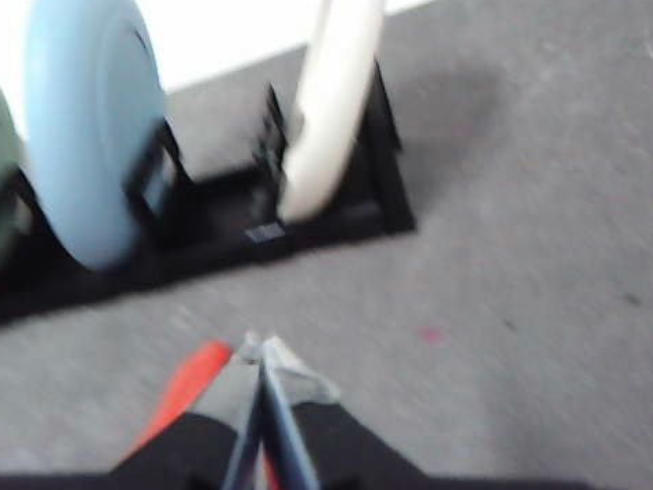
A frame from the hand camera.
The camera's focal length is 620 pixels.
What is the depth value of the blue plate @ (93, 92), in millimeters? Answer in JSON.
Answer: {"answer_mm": 340}
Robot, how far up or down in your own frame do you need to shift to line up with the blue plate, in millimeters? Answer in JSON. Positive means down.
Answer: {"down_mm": -22}
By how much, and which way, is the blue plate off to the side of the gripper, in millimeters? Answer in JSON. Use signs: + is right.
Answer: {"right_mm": -92}
